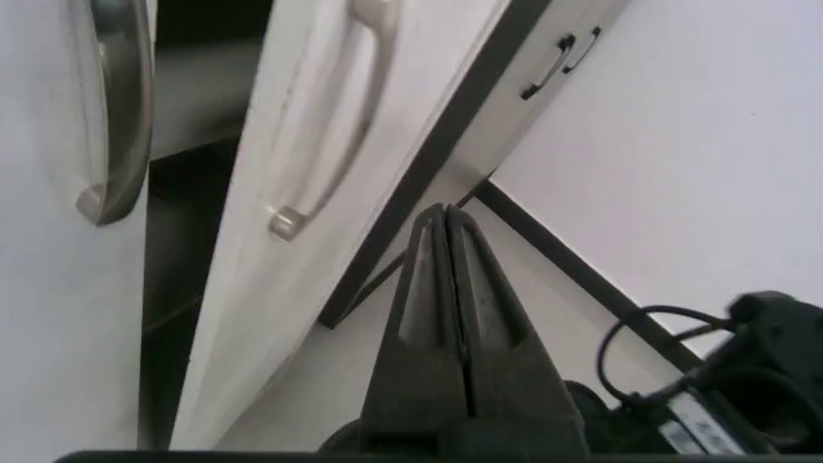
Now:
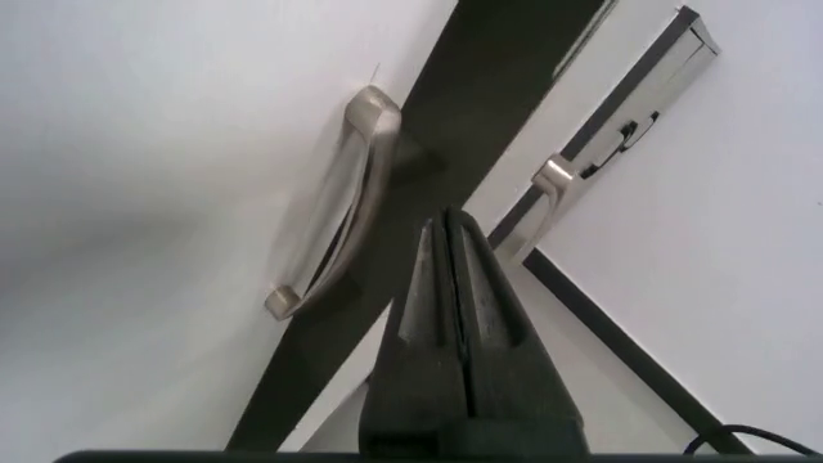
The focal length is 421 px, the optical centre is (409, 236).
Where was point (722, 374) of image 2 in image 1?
[663, 284]
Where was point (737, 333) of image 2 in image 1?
[676, 244]
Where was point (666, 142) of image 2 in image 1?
[606, 58]
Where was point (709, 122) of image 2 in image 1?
[646, 34]
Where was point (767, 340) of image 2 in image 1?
[702, 247]
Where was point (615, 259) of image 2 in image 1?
[562, 183]
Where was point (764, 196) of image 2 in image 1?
[699, 107]
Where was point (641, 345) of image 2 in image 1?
[590, 265]
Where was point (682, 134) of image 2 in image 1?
[621, 49]
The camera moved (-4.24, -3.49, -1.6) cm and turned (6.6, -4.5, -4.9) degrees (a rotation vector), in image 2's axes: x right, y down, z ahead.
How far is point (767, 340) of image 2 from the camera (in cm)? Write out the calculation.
In image 1: (702, 247)
Lens distortion: small
Without the rotation = (702, 247) rotated by (-6.6, 4.5, 4.9) degrees = (754, 327)
Shift in x = 754 - 767 = -13 px
Pixels from centre = 754 - 409 = 345 px
Depth = (focal length · move right - pixels from centre · move ahead) / shift = (421 · (-4.24) - 345 · (-1.6)) / (-13) = (-1785.04 - (-552)) / (-13) = -1233.04 / (-13) = 94.8 cm
